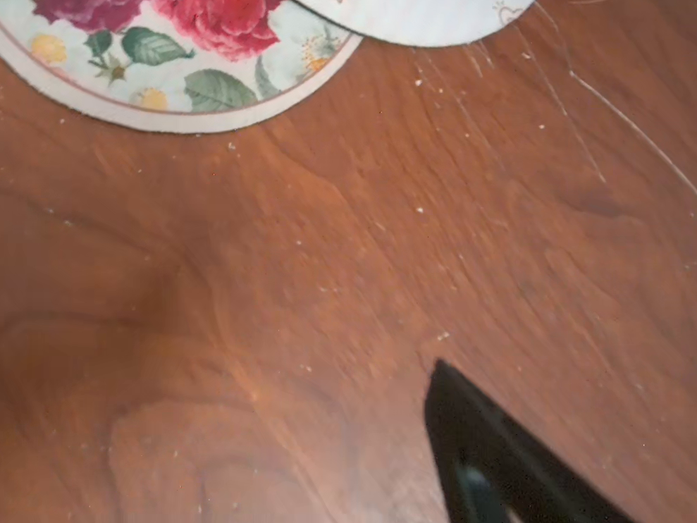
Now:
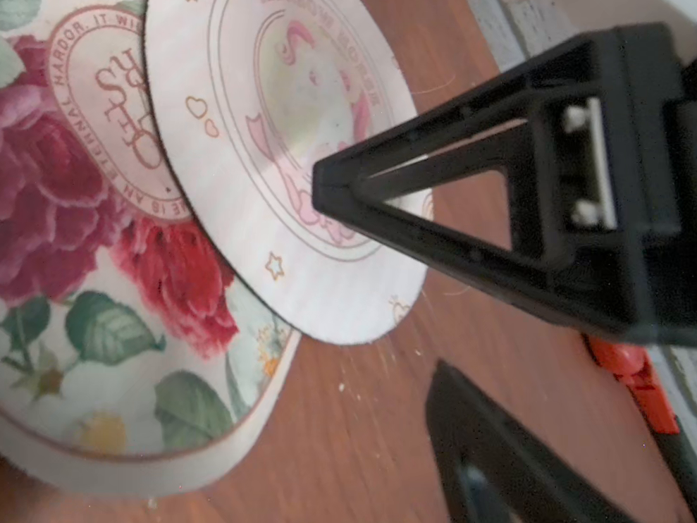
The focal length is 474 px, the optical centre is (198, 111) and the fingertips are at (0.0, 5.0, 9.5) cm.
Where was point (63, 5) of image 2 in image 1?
out of view
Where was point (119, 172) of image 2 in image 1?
out of view
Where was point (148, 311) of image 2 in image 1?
[181, 35]
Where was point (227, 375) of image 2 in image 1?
[256, 71]
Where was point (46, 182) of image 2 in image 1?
out of view
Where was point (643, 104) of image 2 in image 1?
out of view
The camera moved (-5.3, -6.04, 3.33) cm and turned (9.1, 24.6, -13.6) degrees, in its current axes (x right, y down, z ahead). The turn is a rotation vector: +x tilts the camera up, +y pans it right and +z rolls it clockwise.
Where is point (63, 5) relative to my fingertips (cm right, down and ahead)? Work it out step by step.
In image 1: out of view, so can't triangulate
Depth by eye ~ 14.6 cm
Right of the camera ~ -4.1 cm
Down from the camera ~ -3.1 cm
From the fingertips = (right, down, depth) - fingertips = (-4.1, -3.1, 14.6) - (0.0, 5.0, 9.5) = (-4.1, -8.1, 5.1) cm
Between the fingers? no
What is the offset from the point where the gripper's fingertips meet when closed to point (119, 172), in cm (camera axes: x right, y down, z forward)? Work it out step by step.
In image 1: out of view, so can't triangulate
Depth by eye ~ 14.0 cm
Right of the camera = (x - centre x) * depth / focal length = (119 - 198) * 14.0 / 474 = -2.3 cm
Down from the camera = (y - centre y) * depth / focal length = (172 - 111) * 14.0 / 474 = 1.8 cm
From the fingertips = (right, down, depth) - fingertips = (-2.3, 1.8, 14.0) - (0.0, 5.0, 9.5) = (-2.3, -3.2, 4.5) cm
Between the fingers? no
